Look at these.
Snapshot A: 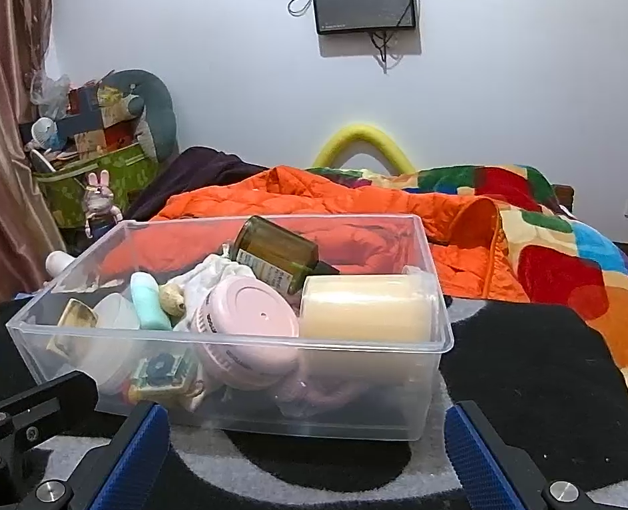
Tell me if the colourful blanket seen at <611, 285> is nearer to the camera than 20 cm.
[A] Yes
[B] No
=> B
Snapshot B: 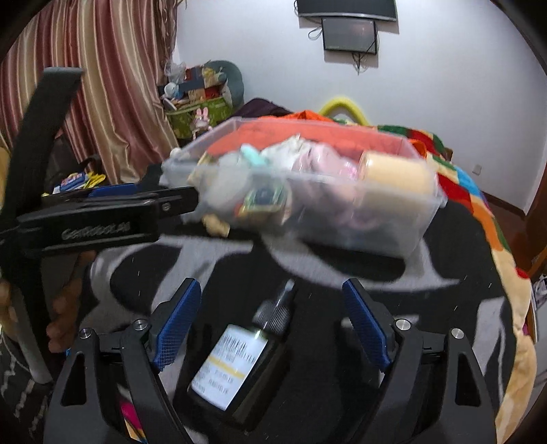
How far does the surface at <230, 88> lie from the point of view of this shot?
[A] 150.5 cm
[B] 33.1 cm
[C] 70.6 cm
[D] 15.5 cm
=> A
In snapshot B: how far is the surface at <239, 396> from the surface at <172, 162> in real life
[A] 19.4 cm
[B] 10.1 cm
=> A
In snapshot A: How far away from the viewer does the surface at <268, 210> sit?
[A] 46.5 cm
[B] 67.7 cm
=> B
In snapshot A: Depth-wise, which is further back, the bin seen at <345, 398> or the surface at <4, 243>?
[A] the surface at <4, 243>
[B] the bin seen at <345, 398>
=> A
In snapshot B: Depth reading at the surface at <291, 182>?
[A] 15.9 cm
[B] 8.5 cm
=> A
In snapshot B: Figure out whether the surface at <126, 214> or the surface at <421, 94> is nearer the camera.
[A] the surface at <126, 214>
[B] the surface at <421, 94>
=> A
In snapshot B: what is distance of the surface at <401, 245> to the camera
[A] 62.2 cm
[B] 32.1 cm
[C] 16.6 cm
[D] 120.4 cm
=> C
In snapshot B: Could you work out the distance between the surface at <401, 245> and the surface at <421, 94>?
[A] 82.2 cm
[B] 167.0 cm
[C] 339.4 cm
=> B
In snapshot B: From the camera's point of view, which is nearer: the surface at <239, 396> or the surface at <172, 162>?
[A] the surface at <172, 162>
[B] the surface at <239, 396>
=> B
